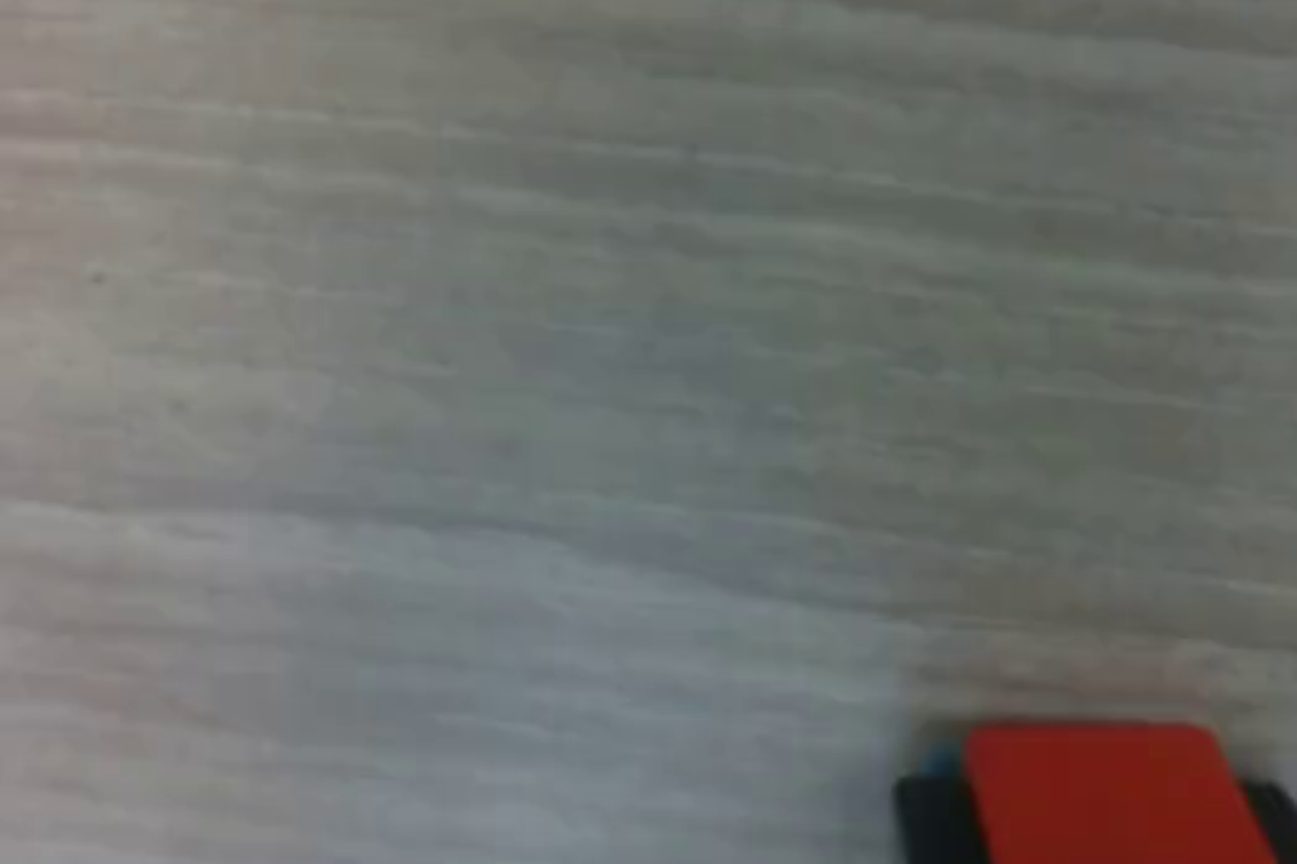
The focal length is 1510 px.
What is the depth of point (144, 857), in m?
0.183
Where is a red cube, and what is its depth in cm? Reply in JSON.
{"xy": [1120, 825], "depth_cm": 14.3}
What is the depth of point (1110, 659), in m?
0.159
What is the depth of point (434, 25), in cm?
14.7
